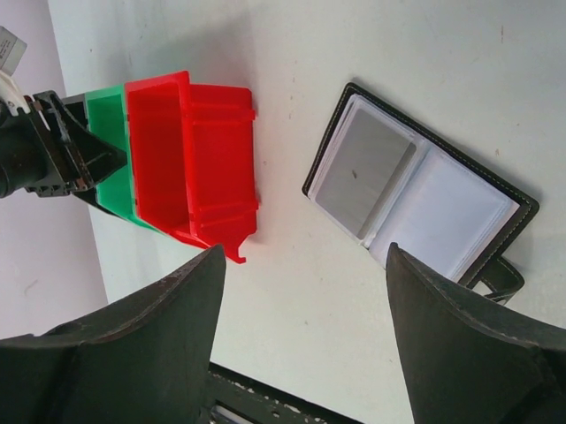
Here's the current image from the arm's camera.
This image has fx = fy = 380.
Q: camera to the card holder at (452, 216) distance pls
[mm] Number only.
A: 247
Q: How much more distant from the viewpoint is the red bin at (195, 159) than the grey card at (363, 172) (mm)? Number only.
A: 51
Q: hey which is further back, point (409, 355) or the green bin at (110, 115)
A: green bin at (110, 115)
Q: what depth is point (516, 228) at
[mm] Number only.
A: 215
Q: What distance is there between the red bin at (195, 159) and the grey card at (363, 172) (mm)? Number only.
A: 146
Q: how far away is point (372, 197) from the camera in this shot
[mm] Number only.
A: 285
Q: Find out if point (102, 78) is farther than 1000 mm from the camera
A: nope
